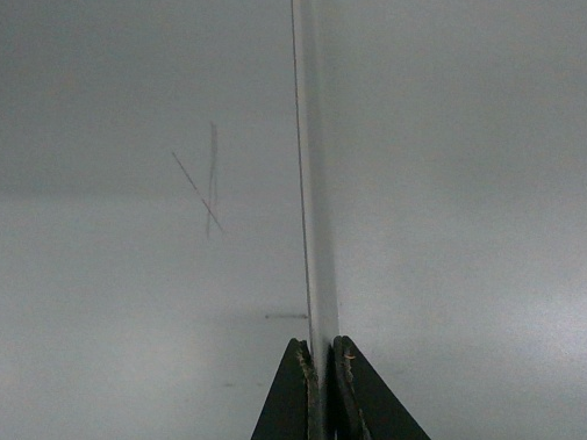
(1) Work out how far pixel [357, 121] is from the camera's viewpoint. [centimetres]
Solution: 13.3 cm
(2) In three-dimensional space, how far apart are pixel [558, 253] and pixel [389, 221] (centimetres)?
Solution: 4.2 cm
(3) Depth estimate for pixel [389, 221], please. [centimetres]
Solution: 12.3 cm
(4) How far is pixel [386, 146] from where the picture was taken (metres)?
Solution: 0.128 m
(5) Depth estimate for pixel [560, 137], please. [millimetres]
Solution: 132 mm
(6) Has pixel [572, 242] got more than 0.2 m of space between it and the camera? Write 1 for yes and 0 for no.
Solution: 0
